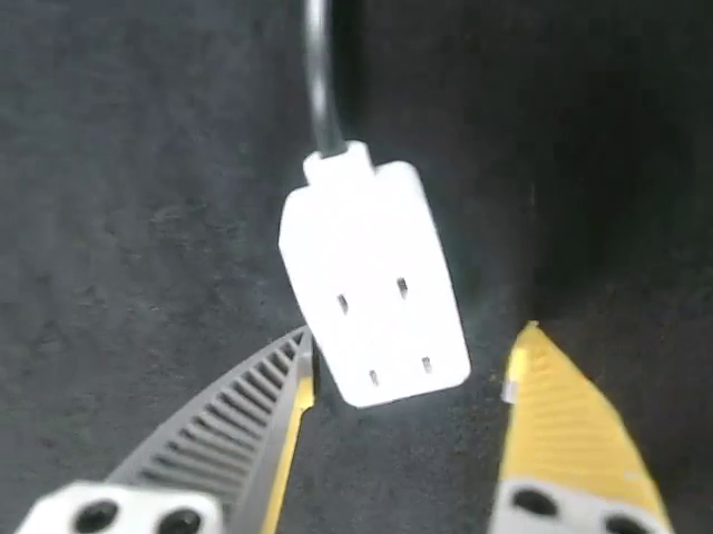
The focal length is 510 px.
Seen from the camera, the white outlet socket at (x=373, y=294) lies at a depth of 4in.
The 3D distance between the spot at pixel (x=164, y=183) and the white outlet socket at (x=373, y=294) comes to 2in.
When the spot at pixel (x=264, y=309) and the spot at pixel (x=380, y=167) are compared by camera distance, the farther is the spot at pixel (x=264, y=309).
